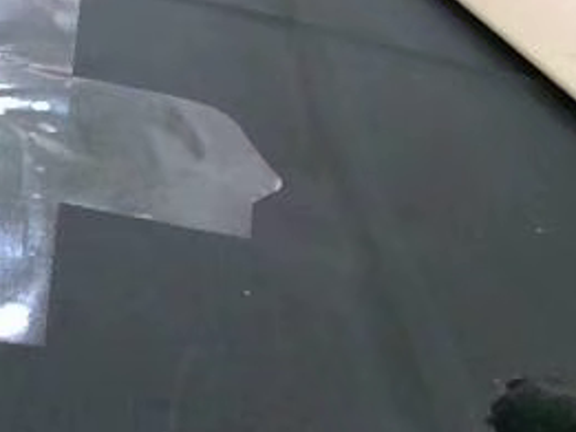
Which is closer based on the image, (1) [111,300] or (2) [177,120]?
(1) [111,300]

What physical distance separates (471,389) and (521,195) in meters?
0.089

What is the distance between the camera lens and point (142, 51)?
0.263m

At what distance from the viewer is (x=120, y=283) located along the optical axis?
0.617ft

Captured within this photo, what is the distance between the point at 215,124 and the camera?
0.248m

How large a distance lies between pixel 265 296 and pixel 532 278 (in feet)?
0.262

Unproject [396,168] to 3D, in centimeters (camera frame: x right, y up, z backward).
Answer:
(3.0, 1.3, -26.2)

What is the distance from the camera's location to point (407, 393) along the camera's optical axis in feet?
0.633

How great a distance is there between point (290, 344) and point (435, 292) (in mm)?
48

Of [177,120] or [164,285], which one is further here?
[177,120]

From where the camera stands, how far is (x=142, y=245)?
0.655ft

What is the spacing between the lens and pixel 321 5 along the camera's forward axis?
0.332m

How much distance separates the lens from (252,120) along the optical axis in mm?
256

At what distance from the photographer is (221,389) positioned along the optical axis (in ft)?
0.577

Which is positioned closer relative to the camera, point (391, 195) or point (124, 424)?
point (124, 424)

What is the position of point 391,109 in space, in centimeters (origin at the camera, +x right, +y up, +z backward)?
(3.2, 3.3, -28.9)

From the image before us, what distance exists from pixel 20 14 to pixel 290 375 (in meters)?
0.140

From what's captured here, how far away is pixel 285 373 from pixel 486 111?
0.154m

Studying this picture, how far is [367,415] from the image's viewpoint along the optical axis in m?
0.184

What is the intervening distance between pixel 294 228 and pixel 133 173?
42 mm

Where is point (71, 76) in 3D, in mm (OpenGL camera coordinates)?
(-59, 38, -241)
